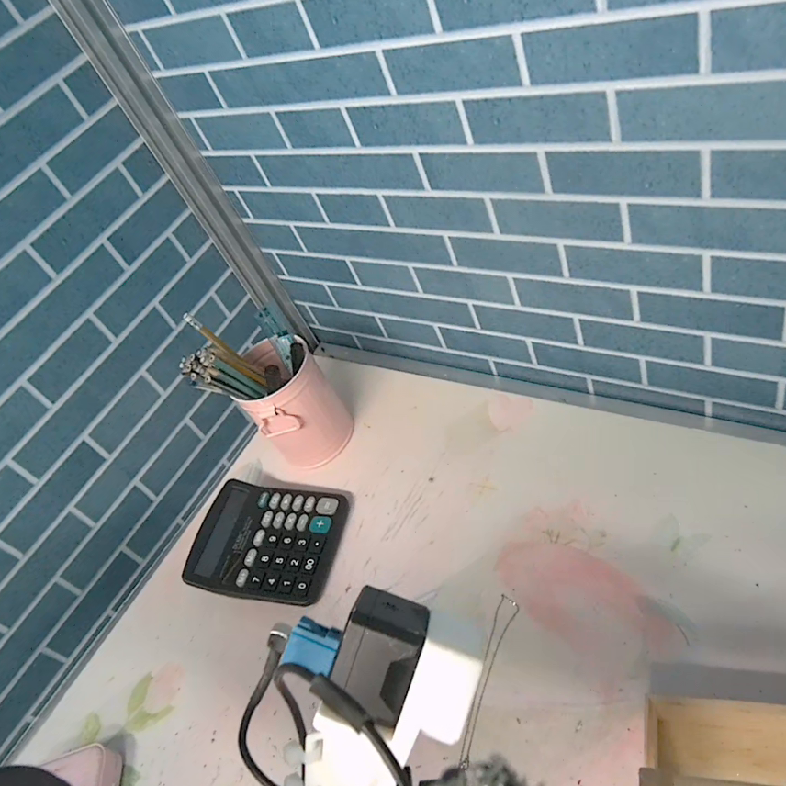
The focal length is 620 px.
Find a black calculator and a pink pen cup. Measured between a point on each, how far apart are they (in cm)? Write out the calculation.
Black calculator: pixel (272, 531), depth ≈ 65.4 cm
Pink pen cup: pixel (302, 421), depth ≈ 66.9 cm
Gap across the image ≈ 11.3 cm
Depth gap = 66.9 - 65.4 = 1.5 cm
Straight-line distance = sqrt(gap across the image^2 + depth gap^2) = sqrt(11.3^2 + 1.5^2) = 11.4 cm
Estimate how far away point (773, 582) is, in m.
0.499
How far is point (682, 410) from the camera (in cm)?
63.3
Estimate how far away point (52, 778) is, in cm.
16.6
